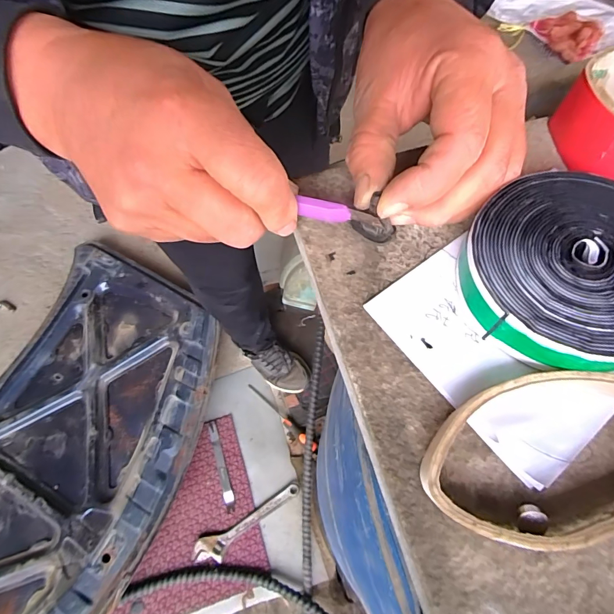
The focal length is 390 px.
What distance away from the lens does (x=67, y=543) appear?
0.910m

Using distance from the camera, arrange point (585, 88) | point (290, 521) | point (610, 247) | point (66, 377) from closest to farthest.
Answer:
point (610, 247) < point (585, 88) < point (290, 521) < point (66, 377)

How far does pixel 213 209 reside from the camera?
0.180 metres

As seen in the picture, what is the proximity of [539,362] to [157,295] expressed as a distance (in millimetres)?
1208

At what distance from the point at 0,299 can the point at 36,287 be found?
11.6cm

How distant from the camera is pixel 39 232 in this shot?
4.874 ft

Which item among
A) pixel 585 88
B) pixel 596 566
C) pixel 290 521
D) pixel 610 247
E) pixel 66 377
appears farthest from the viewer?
pixel 66 377

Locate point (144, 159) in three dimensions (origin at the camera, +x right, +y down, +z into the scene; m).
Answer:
(-0.068, -0.062, 0.162)

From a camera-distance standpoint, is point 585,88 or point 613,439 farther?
point 585,88

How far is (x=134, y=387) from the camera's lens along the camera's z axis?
112.8cm

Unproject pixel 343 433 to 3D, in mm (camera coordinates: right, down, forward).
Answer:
(30, 104, 318)

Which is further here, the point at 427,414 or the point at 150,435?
the point at 150,435

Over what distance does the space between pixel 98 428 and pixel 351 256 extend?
1.109 m

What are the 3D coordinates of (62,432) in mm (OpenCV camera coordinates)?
(-685, 353, 1086)

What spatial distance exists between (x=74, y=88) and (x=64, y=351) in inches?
48.54

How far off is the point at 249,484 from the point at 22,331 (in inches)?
35.57

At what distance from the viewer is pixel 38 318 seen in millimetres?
1281

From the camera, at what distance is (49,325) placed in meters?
1.242

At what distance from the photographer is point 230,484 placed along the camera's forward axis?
1.006m

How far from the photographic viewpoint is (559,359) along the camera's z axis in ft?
0.538

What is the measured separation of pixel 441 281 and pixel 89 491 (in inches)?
43.61

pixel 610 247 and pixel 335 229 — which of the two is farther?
pixel 335 229

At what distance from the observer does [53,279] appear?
4.474 feet
